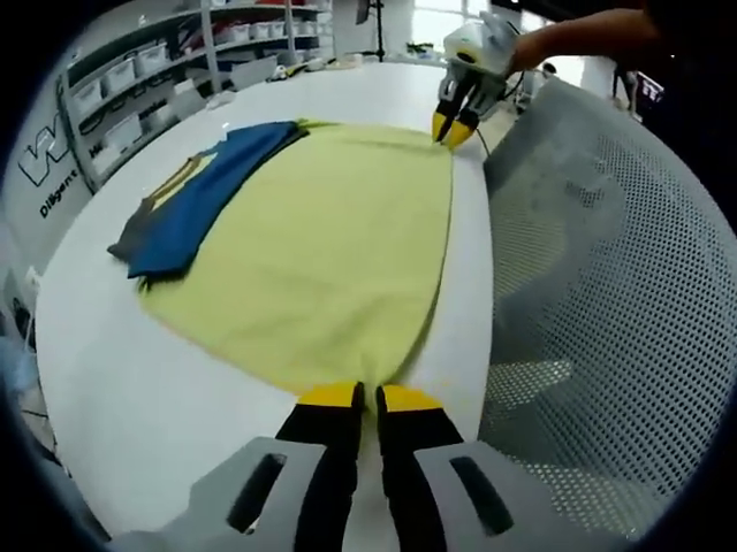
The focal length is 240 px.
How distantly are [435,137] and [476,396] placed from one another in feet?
0.99

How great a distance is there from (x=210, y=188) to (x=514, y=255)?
0.33m

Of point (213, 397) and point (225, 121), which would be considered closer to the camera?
point (213, 397)

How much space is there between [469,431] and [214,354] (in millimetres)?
160

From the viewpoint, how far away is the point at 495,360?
13.4cm

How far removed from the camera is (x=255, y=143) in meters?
0.29

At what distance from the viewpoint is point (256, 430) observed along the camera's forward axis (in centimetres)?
10.4

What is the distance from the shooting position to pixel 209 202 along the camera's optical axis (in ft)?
0.72

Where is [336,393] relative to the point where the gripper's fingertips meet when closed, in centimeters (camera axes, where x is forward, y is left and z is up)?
(-2.5, 1.4, -0.3)

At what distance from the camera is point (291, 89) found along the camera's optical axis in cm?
65.5

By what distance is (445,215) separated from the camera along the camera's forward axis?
0.662ft

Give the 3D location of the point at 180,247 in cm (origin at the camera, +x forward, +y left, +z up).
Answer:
(17.6, 18.1, 2.6)

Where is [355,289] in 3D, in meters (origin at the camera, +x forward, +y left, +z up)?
(0.158, 0.012, -0.009)

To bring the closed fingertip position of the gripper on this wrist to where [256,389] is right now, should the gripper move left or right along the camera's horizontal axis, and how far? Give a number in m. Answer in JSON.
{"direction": "left", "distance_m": 0.065}

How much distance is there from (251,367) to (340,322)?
0.06 m

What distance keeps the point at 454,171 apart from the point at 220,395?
29.8cm

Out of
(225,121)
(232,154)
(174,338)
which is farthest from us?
(225,121)

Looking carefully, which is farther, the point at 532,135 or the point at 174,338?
the point at 532,135

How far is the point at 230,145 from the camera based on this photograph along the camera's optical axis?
32.0cm

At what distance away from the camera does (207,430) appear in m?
0.10

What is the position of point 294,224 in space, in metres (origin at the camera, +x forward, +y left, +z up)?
(0.196, 0.067, 0.042)

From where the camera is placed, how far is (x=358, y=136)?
1.008 feet

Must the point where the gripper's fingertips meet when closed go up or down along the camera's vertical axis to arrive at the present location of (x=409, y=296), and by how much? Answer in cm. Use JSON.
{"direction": "up", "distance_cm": 3.7}

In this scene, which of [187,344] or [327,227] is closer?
[187,344]

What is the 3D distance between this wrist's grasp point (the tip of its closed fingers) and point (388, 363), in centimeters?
1.2

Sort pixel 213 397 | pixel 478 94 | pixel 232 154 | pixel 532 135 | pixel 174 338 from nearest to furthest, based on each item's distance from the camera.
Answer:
pixel 213 397
pixel 174 338
pixel 532 135
pixel 478 94
pixel 232 154

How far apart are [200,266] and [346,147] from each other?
223mm
